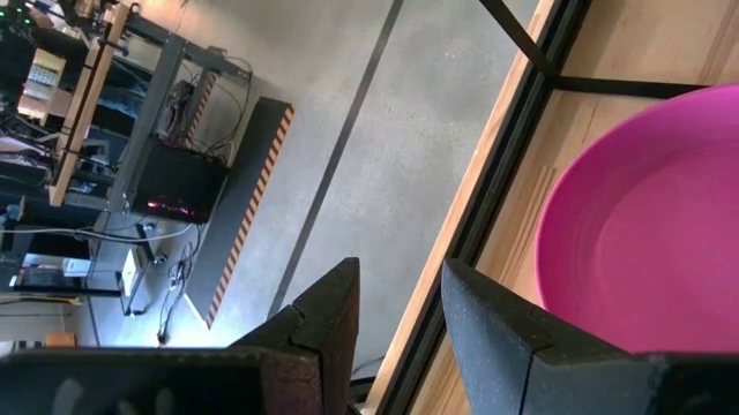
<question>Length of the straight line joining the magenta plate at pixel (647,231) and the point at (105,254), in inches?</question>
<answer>180.7 in</answer>
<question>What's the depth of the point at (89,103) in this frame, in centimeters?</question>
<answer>213.1 cm</answer>
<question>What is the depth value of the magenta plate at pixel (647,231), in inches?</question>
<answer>9.2 in</answer>
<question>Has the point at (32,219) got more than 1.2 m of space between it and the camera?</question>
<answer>Yes</answer>
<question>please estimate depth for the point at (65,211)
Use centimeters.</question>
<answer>272.2 cm</answer>
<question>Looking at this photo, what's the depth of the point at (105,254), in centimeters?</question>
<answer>377.5 cm</answer>
